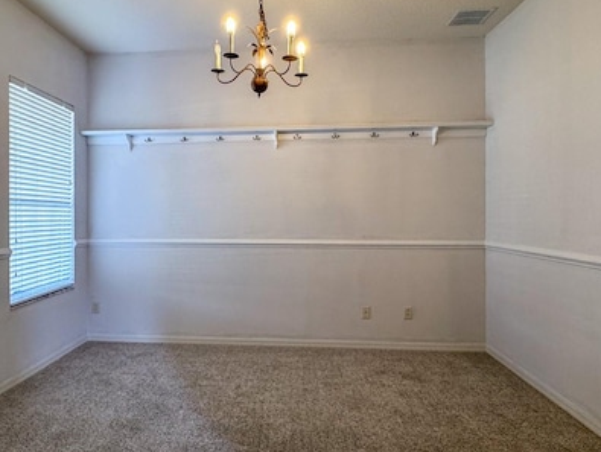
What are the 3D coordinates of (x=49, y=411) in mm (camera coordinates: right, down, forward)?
(-1604, 1182, 2498)

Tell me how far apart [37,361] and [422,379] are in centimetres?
304

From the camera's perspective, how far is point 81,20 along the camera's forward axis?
10.9 ft

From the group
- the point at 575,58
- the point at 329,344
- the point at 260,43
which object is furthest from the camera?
the point at 329,344

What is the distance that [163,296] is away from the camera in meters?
4.04

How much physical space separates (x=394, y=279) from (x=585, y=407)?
1.69 m

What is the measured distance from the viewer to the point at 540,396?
3.06 m

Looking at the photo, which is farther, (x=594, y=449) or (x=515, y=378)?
(x=515, y=378)

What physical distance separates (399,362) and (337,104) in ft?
7.87

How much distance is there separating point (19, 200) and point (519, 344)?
4028 mm

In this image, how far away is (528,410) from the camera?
2838 mm

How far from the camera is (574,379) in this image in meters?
2.81

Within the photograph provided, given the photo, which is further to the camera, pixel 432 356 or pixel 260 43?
pixel 432 356

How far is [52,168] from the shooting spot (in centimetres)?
345

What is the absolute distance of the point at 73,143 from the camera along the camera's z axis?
3762 millimetres

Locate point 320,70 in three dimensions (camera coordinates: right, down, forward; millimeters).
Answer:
(159, -1459, 4037)

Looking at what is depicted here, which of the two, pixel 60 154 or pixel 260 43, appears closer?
pixel 260 43

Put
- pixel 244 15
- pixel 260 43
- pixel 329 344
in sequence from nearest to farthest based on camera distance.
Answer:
pixel 260 43 → pixel 244 15 → pixel 329 344

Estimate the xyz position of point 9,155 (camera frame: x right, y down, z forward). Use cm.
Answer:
(-214, -51, 289)

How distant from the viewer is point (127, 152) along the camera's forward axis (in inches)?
158

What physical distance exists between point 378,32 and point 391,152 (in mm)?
1061

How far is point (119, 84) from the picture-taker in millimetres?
4038

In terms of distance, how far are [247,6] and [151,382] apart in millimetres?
2942
